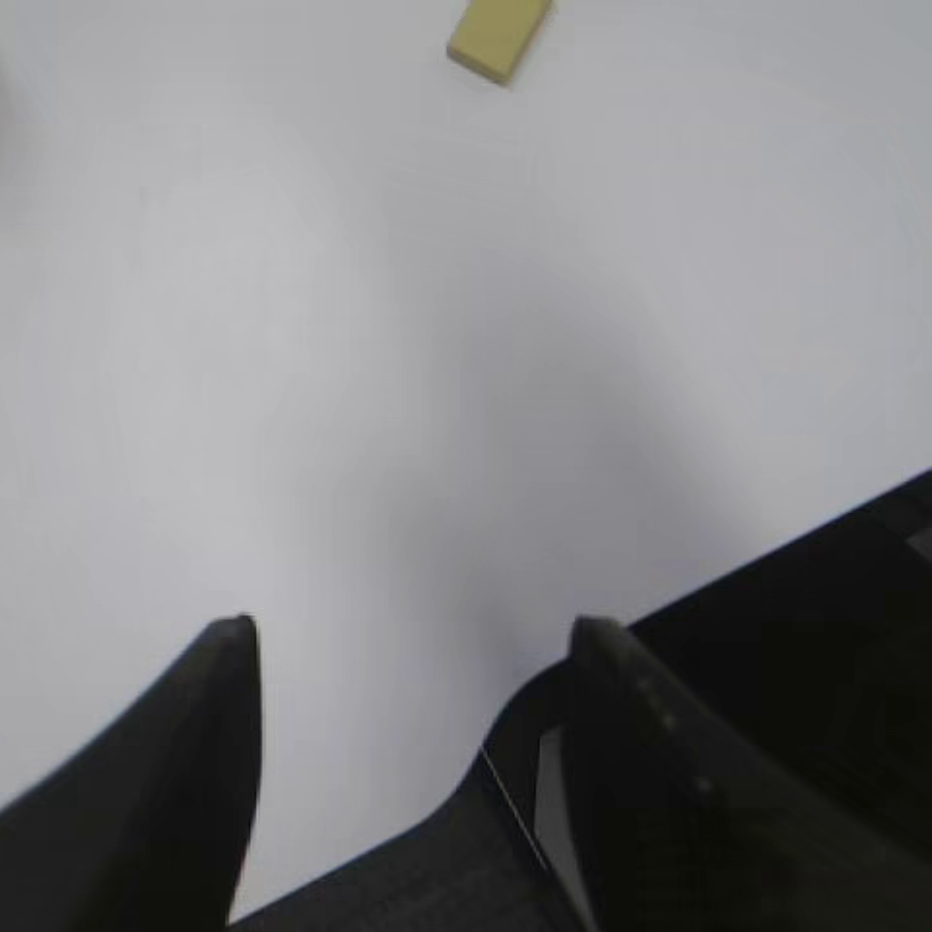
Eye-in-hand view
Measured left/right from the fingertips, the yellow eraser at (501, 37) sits 30 millimetres to the right.
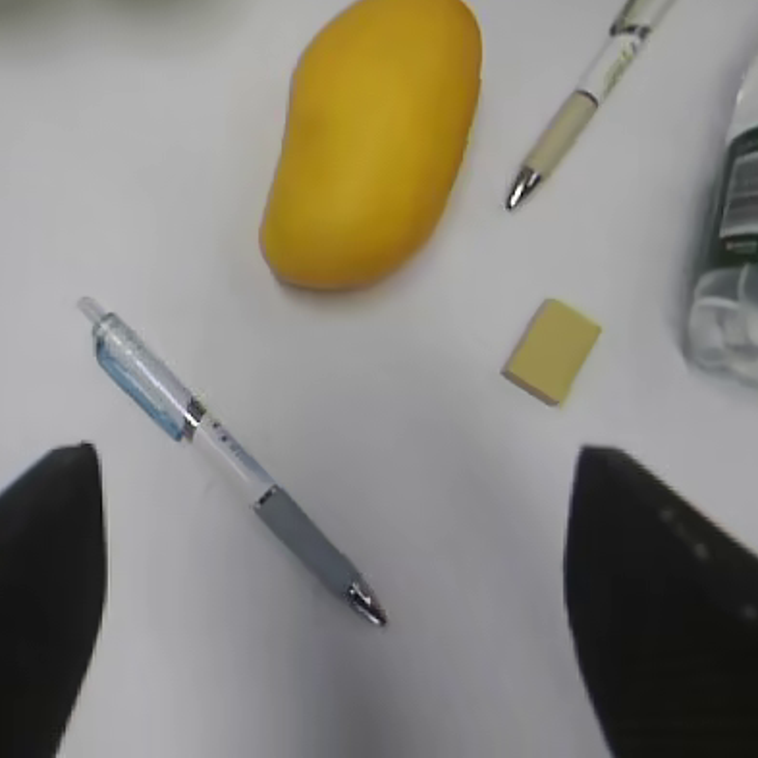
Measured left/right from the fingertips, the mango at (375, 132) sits 16 millimetres to the right.
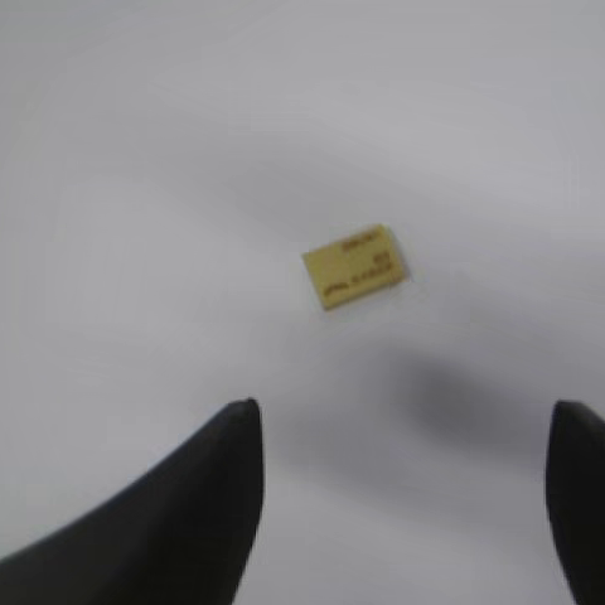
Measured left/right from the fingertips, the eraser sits 16 millimetres to the left.
